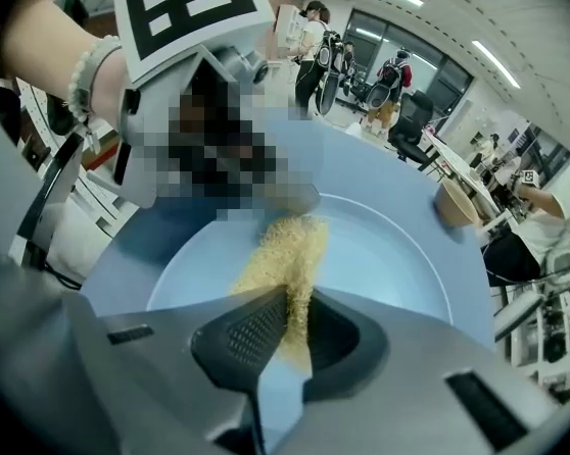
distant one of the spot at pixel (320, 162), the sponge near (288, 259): The spot at pixel (320, 162).
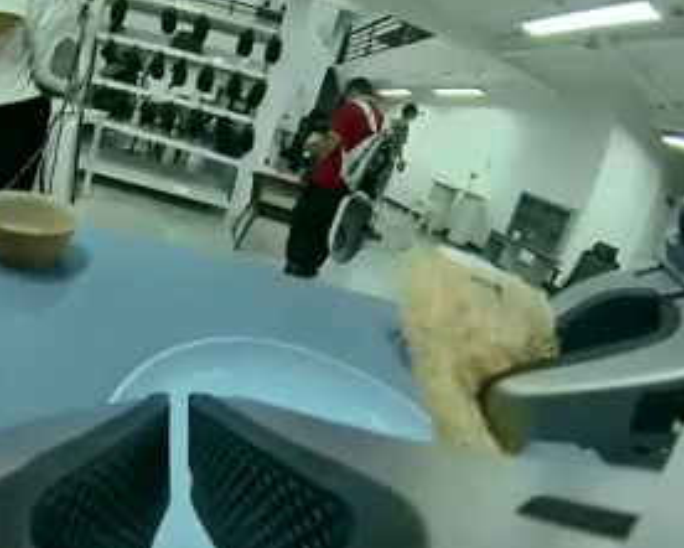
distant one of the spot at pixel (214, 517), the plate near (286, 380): The plate near (286, 380).
